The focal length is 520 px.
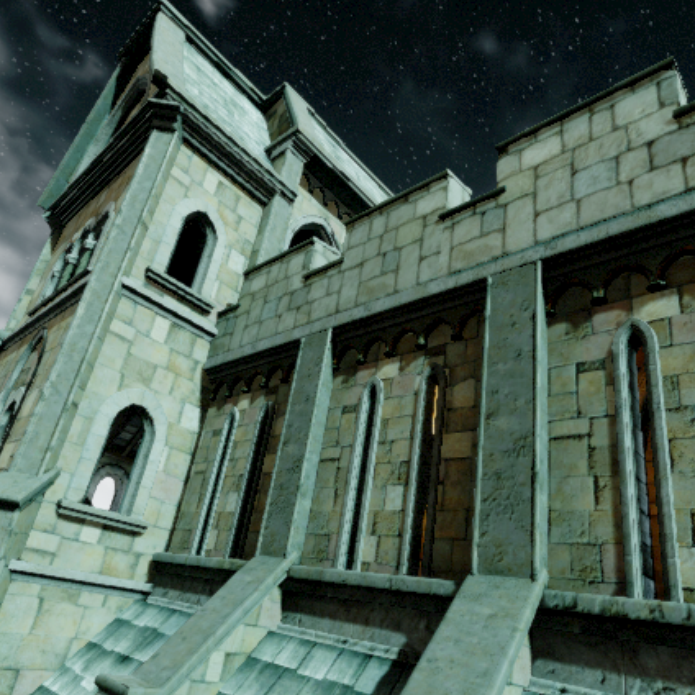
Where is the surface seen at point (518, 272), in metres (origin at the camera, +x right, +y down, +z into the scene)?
(1.93, -0.83, 6.04)

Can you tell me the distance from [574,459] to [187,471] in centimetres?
700

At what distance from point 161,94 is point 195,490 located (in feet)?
25.5

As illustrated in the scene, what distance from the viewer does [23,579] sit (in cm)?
721

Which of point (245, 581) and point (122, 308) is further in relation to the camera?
point (122, 308)

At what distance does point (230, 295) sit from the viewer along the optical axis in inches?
441

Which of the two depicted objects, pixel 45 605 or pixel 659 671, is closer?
pixel 659 671

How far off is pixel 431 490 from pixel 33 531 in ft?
19.5

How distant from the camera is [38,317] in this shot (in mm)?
11016

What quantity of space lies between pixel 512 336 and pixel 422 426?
1488mm

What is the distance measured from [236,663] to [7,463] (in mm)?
5418

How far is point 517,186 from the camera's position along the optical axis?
6.74 metres

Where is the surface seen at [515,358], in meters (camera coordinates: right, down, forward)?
(1.75, 0.12, 5.55)

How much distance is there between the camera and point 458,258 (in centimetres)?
686

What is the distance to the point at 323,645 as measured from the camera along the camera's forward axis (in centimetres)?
553

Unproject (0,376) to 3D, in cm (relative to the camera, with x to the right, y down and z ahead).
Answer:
(-792, 67, 1176)

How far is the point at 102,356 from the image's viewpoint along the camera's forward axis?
8843 millimetres

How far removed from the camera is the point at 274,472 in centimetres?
730

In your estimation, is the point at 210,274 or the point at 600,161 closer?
the point at 600,161

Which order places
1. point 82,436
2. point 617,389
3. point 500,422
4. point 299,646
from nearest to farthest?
point 617,389, point 500,422, point 299,646, point 82,436

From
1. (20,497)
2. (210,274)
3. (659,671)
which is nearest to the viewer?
(659,671)

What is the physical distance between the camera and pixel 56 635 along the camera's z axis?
7371mm

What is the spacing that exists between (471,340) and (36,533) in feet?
22.3
